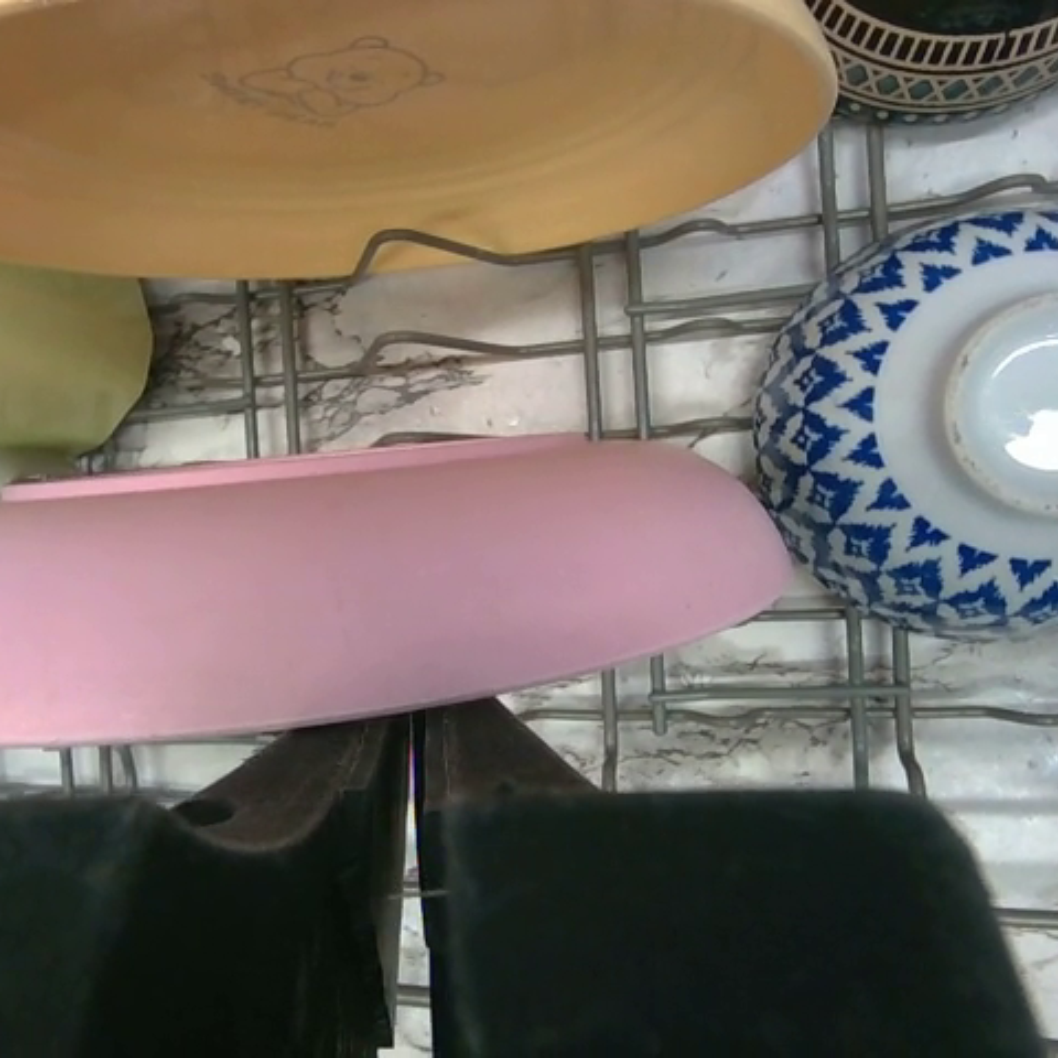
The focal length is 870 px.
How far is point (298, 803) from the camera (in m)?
0.077
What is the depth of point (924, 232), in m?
0.214
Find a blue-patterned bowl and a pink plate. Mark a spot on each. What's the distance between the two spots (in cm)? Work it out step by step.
Blue-patterned bowl: pixel (955, 406), depth: about 18.7 cm
Pink plate: pixel (311, 589), depth: about 9.9 cm
Gap across the image: about 13.1 cm
Depth gap = 18.7 - 9.9 = 8.8 cm
Total distance = sqrt(gap across the image^2 + depth gap^2) = sqrt(13.1^2 + 8.8^2) = 15.8 cm
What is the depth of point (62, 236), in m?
0.227
